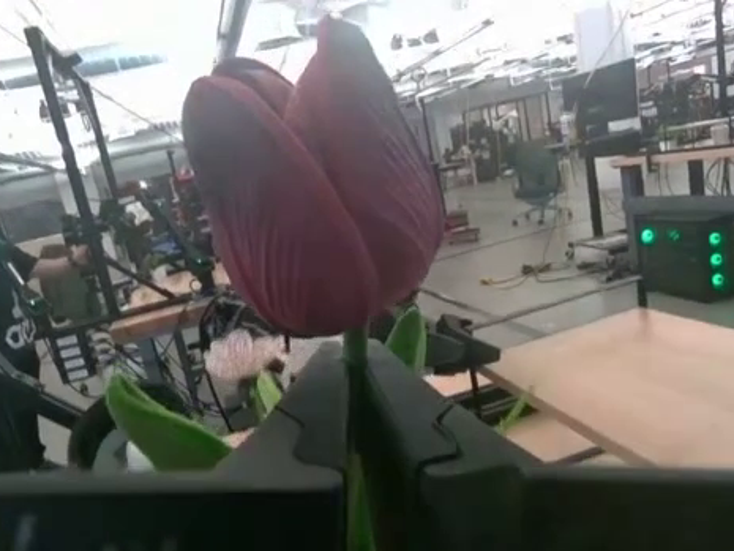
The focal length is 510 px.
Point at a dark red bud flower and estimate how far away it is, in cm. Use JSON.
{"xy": [310, 164], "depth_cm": 8.3}
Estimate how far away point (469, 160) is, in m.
4.863
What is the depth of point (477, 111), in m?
4.765
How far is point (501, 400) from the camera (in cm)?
65.3
